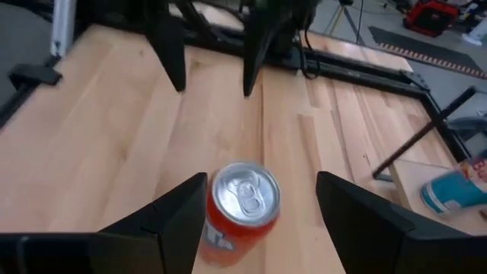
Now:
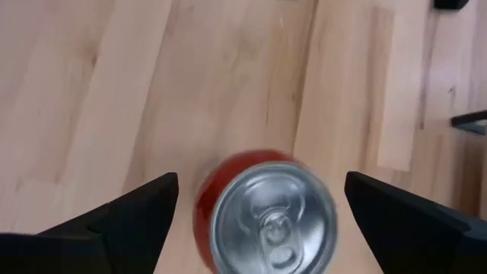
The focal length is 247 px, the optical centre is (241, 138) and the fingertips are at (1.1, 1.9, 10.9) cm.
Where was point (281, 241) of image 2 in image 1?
[250, 196]
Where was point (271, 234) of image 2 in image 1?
[244, 192]
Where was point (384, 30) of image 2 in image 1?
[309, 126]
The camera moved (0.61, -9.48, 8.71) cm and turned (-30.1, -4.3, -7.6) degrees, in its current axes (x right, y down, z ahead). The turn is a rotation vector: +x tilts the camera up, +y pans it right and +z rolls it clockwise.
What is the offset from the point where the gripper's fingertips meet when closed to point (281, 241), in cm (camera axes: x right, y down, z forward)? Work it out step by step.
In image 1: (250, 196)
Lens distortion: small
Corrected for the turn = (250, 196) rotated by (30.1, 4.3, 7.6) degrees = (270, 65)
Disparity in y = 65 - 241 = -176 px
Pixels from centre = 65 - 138 = -73 px
Depth = (focal length * move down - pixels from centre * move ahead) / disparity = (247 * (-9.48) - (-73) * 8.71) / (-176) = (-2341.56 - (-635.83)) / (-176) = -1705.73 / (-176) = 9.7 cm
Right of the camera = (x - centre x) * depth / focal length = (281 - 241) * 9.7 / 247 = 1.6 cm
Down from the camera = (y - centre y) * depth / focal length = (241 - 138) * 9.7 / 247 = 4.0 cm
From the fingertips = (right, down, depth) - fingertips = (1.6, 4.0, 9.7) - (1.1, 1.9, 10.9) = (0.5, 2.1, -1.2) cm
Between the fingers? maybe
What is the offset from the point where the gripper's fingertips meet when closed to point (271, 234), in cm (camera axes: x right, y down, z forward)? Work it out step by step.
In image 1: (244, 192)
Lens distortion: small
Corrected for the turn = (244, 192) rotated by (30.1, 4.3, 7.6) degrees = (265, 60)
Disparity in y = 60 - 234 = -174 px
Pixels from centre = 60 - 138 = -78 px
Depth = (focal length * move down - pixels from centre * move ahead) / disparity = (247 * (-9.48) - (-78) * 8.71) / (-174) = (-2341.56 - (-679.38)) / (-174) = -1662.18 / (-174) = 9.6 cm
Right of the camera = (x - centre x) * depth / focal length = (271 - 241) * 9.6 / 247 = 1.2 cm
Down from the camera = (y - centre y) * depth / focal length = (234 - 138) * 9.6 / 247 = 3.7 cm
From the fingertips = (right, down, depth) - fingertips = (1.2, 3.7, 9.6) - (1.1, 1.9, 10.9) = (0.1, 1.8, -1.3) cm
Between the fingers? maybe
